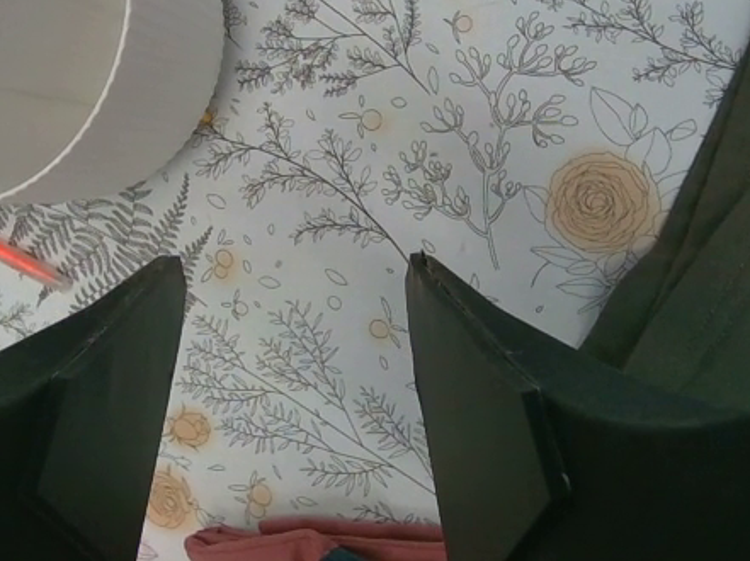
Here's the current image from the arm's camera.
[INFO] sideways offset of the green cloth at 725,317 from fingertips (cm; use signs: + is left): -14
